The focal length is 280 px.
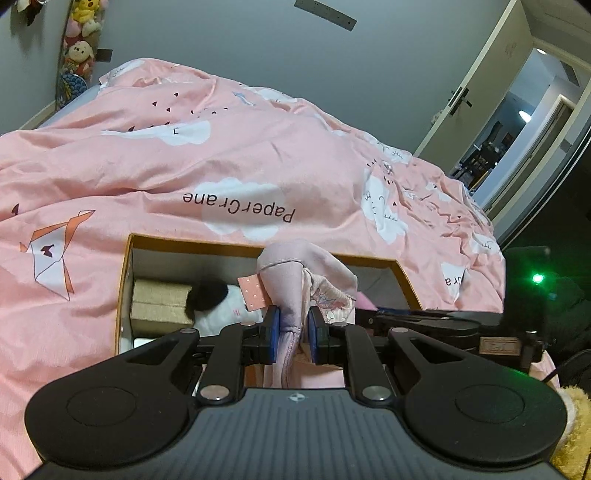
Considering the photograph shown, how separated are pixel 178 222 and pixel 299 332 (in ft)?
0.956

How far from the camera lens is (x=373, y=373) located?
0.068 m

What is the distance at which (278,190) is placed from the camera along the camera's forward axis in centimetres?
41.8

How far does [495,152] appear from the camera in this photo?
345.7 centimetres

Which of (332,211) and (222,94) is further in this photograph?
(222,94)

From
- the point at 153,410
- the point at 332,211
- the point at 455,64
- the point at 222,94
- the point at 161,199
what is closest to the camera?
the point at 153,410

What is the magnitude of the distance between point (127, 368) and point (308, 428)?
0.051 metres

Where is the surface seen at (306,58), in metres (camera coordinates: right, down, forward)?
(0.068, -1.240, 1.518)

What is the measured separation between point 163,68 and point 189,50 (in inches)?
40.14

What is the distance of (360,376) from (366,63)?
2035 mm

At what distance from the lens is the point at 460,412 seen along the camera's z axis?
0.047 m

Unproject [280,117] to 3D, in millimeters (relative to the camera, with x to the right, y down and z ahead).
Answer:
(-33, -268, 531)

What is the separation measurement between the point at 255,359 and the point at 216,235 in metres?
0.317

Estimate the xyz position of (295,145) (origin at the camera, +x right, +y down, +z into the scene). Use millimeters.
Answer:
(-2, -182, 475)

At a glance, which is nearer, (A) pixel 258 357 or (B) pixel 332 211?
(A) pixel 258 357

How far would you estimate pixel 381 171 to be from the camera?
0.670 meters

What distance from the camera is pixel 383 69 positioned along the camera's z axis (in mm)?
1585

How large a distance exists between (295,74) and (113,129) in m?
1.548

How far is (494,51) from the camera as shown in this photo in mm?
1211

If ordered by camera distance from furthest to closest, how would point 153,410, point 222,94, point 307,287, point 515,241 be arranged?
1. point 515,241
2. point 222,94
3. point 307,287
4. point 153,410

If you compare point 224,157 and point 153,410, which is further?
point 224,157

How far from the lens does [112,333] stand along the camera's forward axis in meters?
0.217

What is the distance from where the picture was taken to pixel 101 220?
0.886 ft
